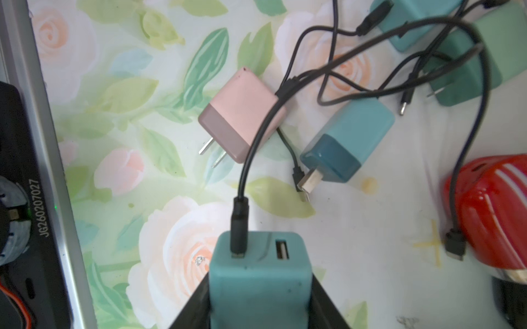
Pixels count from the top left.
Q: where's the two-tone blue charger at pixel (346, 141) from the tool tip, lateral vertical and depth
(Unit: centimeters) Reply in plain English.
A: Estimate: 4.5 cm to the right, 5.8 cm up and 3.0 cm forward.
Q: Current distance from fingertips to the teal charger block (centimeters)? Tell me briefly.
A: Something like 2.8 cm.
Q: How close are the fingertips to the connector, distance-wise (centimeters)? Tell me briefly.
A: 13.8 cm in a straight line.
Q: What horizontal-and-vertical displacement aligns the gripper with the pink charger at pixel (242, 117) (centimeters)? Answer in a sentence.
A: Shift 1.1 cm to the left and 6.6 cm up.
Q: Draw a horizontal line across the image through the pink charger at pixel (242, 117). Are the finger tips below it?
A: Yes.
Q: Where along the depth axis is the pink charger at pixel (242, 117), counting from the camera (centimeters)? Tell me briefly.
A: Roughly 10.9 cm.
